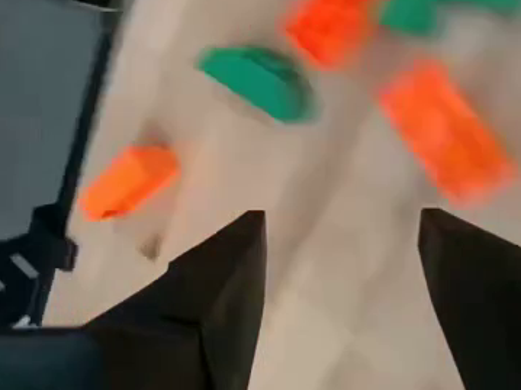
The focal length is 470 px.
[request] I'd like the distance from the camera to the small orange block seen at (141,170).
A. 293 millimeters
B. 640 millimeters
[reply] A
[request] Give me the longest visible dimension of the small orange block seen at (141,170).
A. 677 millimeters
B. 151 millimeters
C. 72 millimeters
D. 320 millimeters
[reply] C
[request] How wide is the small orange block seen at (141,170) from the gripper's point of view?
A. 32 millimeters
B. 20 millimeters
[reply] A
